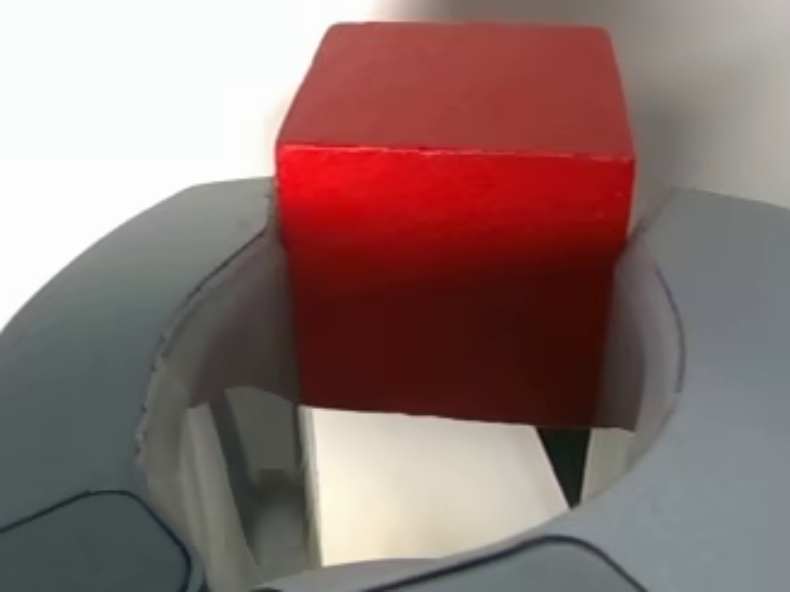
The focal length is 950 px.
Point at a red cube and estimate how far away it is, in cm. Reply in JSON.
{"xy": [455, 155], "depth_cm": 9.9}
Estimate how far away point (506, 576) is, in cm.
6.1
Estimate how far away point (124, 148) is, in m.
0.201
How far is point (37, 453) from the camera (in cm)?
8.0
